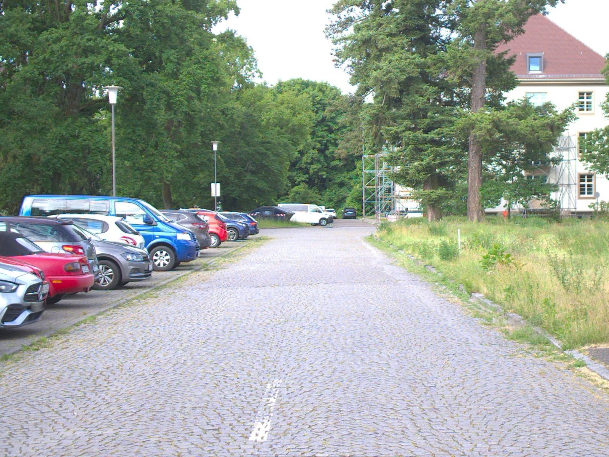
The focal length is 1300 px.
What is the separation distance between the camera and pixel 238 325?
1672cm

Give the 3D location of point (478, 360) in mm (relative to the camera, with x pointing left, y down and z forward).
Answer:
(-1731, 1297, 12945)

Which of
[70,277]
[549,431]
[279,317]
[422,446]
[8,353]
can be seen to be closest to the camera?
[422,446]

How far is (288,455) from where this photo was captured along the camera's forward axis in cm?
809

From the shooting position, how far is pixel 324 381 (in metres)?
11.4

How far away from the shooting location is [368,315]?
59.3 ft

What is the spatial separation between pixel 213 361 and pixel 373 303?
299 inches

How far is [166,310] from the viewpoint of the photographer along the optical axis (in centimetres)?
2003

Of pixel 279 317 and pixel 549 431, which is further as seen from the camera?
pixel 279 317

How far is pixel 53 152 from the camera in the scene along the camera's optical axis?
7286 cm

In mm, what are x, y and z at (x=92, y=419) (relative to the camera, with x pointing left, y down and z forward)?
(1566, 1402, 9651)

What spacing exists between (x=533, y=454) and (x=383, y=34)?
6698 centimetres

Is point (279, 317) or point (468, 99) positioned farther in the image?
point (468, 99)

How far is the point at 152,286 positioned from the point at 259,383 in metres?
15.6

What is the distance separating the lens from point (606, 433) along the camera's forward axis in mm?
9011

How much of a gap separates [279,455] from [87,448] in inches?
52.0

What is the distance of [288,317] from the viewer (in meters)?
17.9

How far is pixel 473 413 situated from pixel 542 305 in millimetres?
7634

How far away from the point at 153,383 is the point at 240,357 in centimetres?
202

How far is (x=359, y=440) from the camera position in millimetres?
8517

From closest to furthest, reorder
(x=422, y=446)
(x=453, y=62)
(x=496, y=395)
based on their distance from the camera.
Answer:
1. (x=422, y=446)
2. (x=496, y=395)
3. (x=453, y=62)

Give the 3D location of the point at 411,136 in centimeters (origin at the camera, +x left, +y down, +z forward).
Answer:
(-620, -533, 7566)

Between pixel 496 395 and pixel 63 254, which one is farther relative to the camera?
pixel 63 254
